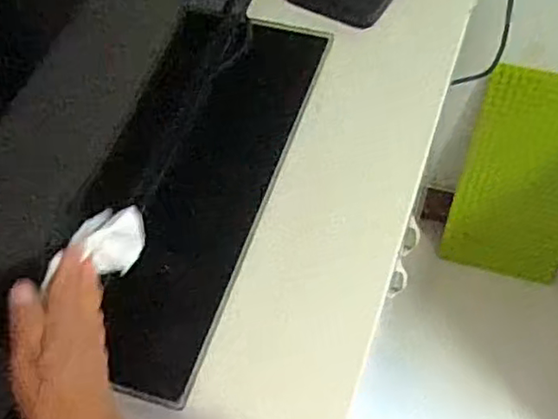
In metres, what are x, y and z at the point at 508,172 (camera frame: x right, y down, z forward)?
(0.417, -0.063, 1.204)

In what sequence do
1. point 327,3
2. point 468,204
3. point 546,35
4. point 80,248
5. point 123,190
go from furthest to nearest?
point 468,204 > point 546,35 > point 327,3 > point 123,190 > point 80,248

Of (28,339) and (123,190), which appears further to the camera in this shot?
(123,190)

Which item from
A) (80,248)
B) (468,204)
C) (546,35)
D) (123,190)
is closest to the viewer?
(80,248)

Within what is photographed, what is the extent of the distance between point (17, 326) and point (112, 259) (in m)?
0.108

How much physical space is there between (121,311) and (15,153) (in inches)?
10.27

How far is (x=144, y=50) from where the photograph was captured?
763mm

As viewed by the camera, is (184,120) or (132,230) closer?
(132,230)

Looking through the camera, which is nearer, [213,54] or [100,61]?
[213,54]

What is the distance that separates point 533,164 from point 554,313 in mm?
415

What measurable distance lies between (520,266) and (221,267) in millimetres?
865

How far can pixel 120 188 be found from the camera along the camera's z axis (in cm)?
56.3

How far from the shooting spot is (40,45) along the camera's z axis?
72.0 centimetres

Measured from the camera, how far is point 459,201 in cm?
127.2

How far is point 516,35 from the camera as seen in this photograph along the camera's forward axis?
3.496 feet

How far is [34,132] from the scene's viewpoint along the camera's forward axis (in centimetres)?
70.7

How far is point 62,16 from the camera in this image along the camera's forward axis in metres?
0.730

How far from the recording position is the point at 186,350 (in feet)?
1.798

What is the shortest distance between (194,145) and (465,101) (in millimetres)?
716

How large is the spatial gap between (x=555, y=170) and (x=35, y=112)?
0.881 meters

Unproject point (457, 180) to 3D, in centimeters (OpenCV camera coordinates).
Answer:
(33.9, -5.2, 125.7)

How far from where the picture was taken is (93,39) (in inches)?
29.31

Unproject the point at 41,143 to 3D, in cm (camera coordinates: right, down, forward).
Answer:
(-25.3, -6.8, 70.9)
